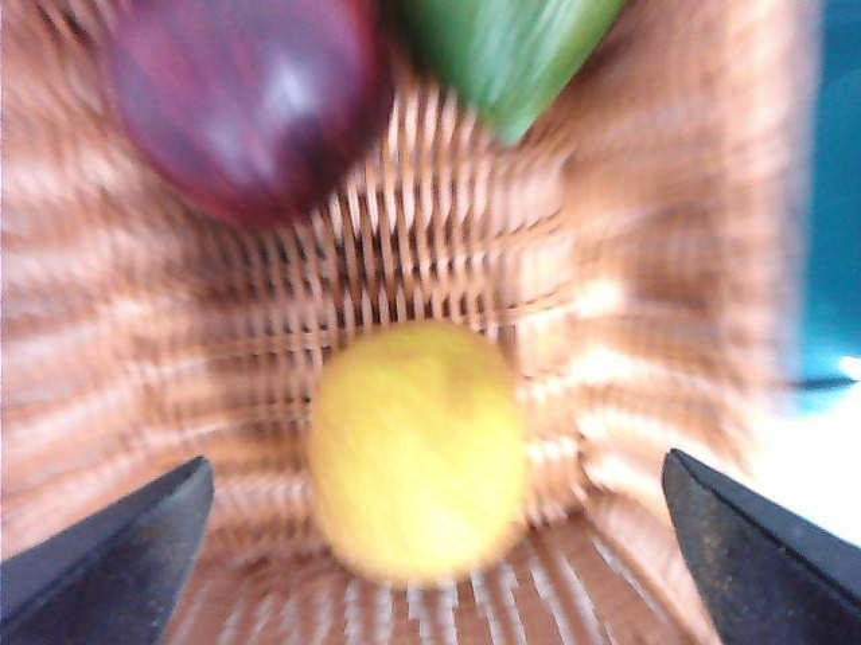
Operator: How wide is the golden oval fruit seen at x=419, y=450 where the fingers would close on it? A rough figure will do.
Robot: 2in
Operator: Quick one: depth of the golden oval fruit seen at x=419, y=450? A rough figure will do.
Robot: 6in
